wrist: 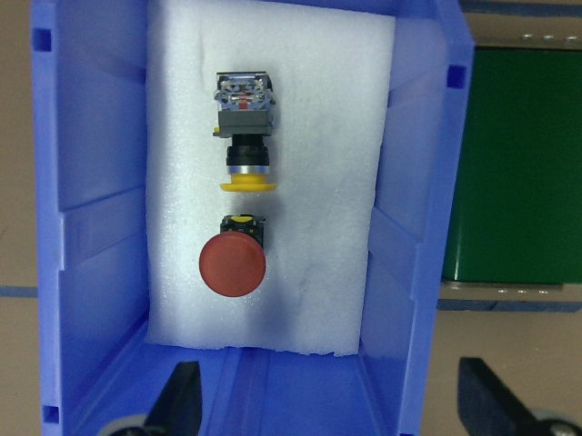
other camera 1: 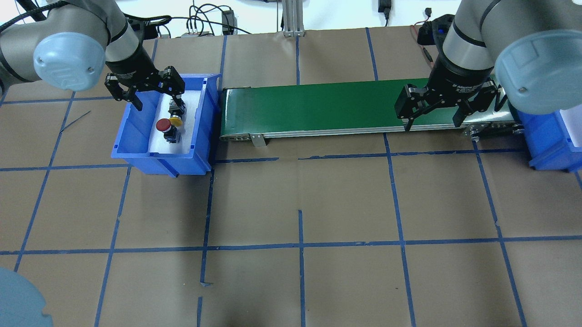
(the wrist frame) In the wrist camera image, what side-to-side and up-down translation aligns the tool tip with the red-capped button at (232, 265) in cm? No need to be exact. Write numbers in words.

Five centimetres to the left and two centimetres up

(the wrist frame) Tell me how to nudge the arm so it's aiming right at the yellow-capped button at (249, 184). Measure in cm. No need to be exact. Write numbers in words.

Four centimetres to the left and seven centimetres up

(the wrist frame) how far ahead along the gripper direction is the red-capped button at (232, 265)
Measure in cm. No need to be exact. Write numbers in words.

Eight centimetres

